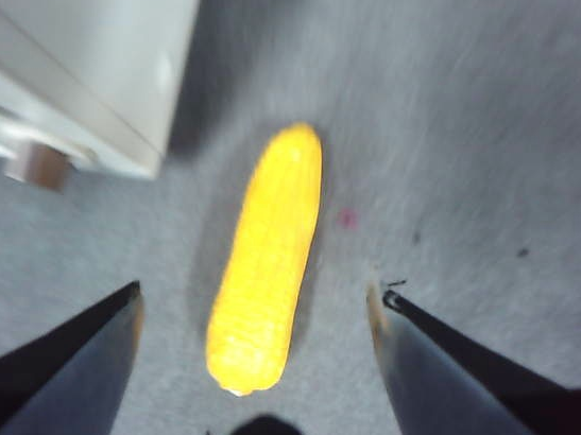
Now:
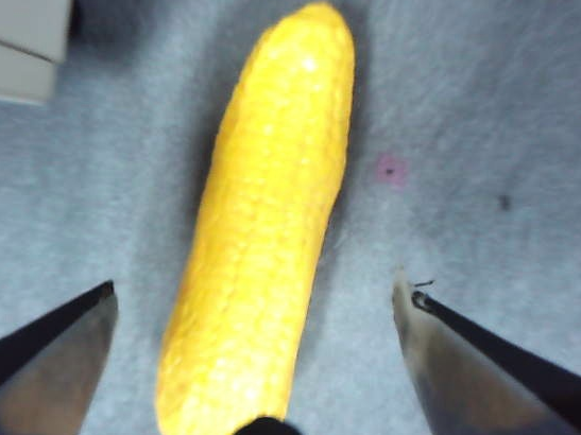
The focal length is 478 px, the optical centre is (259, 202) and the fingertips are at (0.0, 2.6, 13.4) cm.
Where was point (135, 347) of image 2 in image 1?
[186, 336]
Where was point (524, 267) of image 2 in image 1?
[432, 277]
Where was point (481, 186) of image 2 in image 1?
[402, 227]
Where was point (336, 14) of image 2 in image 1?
[310, 129]
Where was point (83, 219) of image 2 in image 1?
[157, 251]
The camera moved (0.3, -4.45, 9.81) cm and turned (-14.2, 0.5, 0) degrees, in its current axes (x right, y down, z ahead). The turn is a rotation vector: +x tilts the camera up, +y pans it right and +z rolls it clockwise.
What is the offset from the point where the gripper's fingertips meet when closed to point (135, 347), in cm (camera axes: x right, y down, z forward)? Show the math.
In image 1: (186, 336)
Lens distortion: small
With the camera's turn undone = (186, 336) rotated by (14.2, -0.5, 0) degrees = (184, 214)
Shift in y = 214 − 347 = -133 px
Pixels from centre = 214 − 202 = 12 px
Depth = (focal length × move down − pixels from centre × move ahead) ÷ shift = (478 × (-4.45) − 12 × 9.81) ÷ (-133) = (-2127.1 − 117.72) ÷ (-133) = -2244.82 ÷ (-133) = 16.9 cm
Right of the camera = (x − centre x) × depth ÷ focal length = (135 − 259) × 16.9 ÷ 478 = -4.4 cm
Down from the camera = (y − centre y) × depth ÷ focal length = (347 − 202) × 16.9 ÷ 478 = 5.1 cm
From the fingertips = (right, down, depth) − fingertips = (-4.4, 5.1, 16.9) − (0.0, 2.6, 13.4) = (-4.4, 2.5, 3.5) cm
If I closed now, would that point be between the fingertips? no
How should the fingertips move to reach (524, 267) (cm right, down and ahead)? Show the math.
In image 1: (432, 277)
Lens distortion: small
With the camera's turn undone = (432, 277) rotated by (14.2, -0.5, 0) degrees = (426, 158)
Shift in y = 158 − 267 = -109 px
Pixels from centre = 158 − 202 = -44 px
Depth = (focal length × move down − pixels from centre × move ahead) ÷ shift = (478 × (-4.45) − (-44) × 9.81) ÷ (-109) = (-2127.1 − (-431.64)) ÷ (-109) = -1695.46 ÷ (-109) = 15.6 cm
Right of the camera = (x − centre x) × depth ÷ focal length = (524 − 259) × 15.6 ÷ 478 = 8.6 cm
Down from the camera = (y − centre y) × depth ÷ focal length = (267 − 202) × 15.6 ÷ 478 = 2.1 cm
From the fingertips = (right, down, depth) − fingertips = (8.6, 2.1, 15.6) − (0.0, 2.6, 13.4) = (8.6, -0.5, 2.2) cm
If I closed now, would that point be between the fingertips? no
